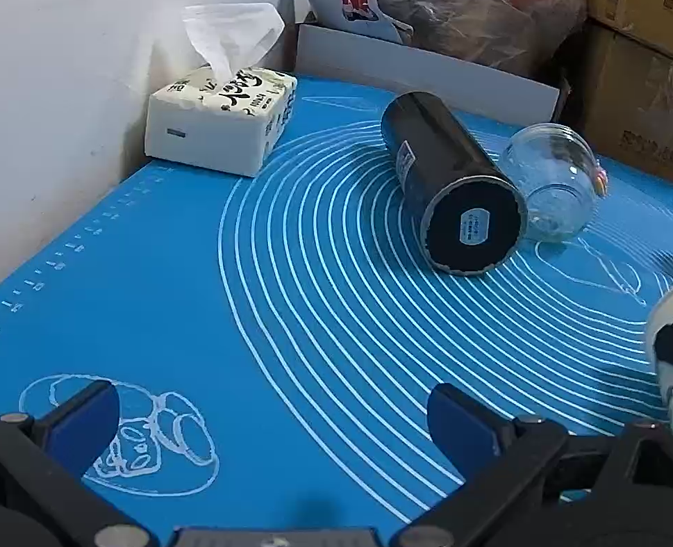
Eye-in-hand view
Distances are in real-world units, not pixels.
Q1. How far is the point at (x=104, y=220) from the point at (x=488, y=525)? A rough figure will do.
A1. ~0.29 m

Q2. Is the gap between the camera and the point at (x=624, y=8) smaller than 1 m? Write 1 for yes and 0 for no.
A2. 1

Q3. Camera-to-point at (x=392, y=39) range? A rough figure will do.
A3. ~0.63 m

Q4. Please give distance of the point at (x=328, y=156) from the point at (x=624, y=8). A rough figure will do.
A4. ~0.45 m

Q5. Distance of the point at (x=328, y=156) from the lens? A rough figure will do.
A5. ~0.44 m

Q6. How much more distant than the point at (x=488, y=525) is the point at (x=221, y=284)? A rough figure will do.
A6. ~0.20 m

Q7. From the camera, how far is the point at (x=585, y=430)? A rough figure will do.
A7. ~0.23 m

